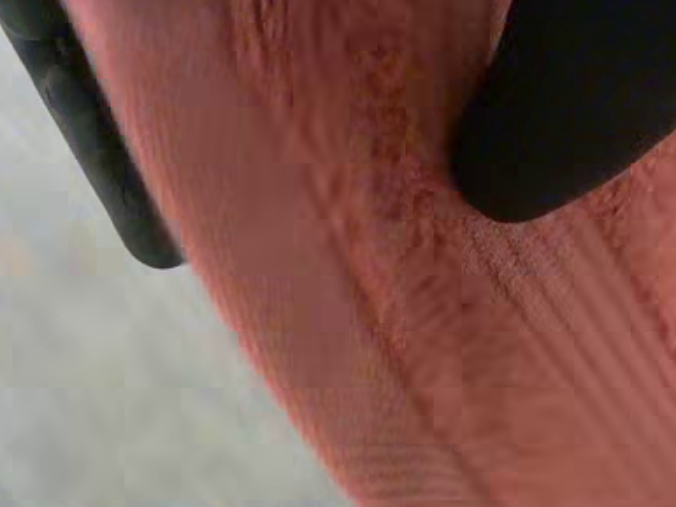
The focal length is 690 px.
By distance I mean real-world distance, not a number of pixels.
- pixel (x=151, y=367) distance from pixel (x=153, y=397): 1.1 inches
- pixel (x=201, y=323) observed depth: 26.6 inches
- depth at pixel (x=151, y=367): 26.2 inches
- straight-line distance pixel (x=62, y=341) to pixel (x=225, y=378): 6.2 inches
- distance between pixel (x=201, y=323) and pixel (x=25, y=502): 9.0 inches
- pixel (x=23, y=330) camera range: 25.3 inches
